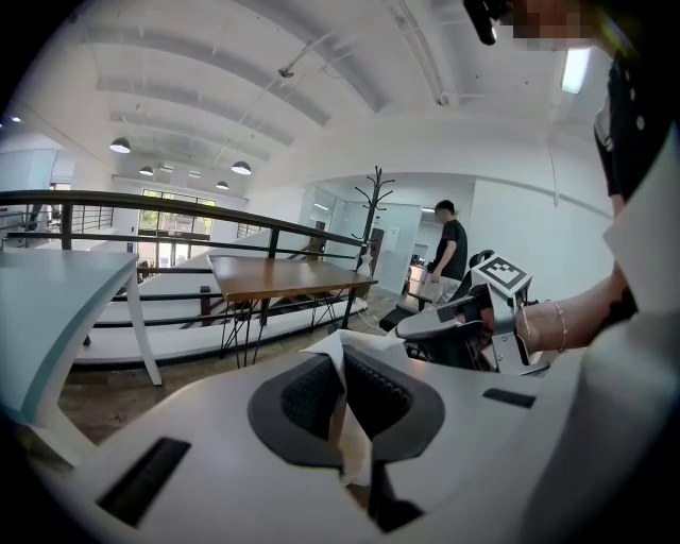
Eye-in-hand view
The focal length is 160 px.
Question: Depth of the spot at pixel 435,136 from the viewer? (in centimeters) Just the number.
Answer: 169.5

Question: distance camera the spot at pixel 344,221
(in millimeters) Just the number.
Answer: 5053

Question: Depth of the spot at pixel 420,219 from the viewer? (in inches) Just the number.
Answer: 145.6

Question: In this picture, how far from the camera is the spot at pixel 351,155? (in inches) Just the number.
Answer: 106.3

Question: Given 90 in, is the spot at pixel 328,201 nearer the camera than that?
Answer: no

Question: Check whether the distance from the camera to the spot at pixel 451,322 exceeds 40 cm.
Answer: no

